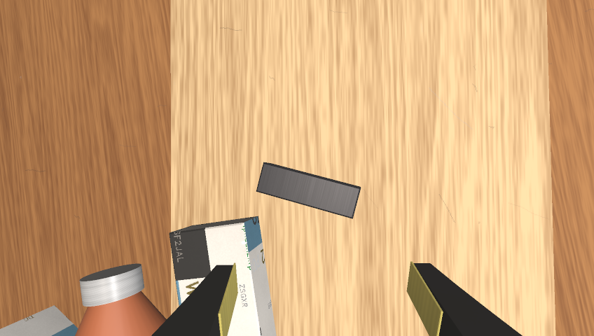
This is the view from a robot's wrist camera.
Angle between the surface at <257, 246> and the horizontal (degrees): 90
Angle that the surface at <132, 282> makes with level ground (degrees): 80
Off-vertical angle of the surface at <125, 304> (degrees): 26
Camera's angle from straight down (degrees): 10
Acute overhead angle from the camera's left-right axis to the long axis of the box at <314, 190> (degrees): 15
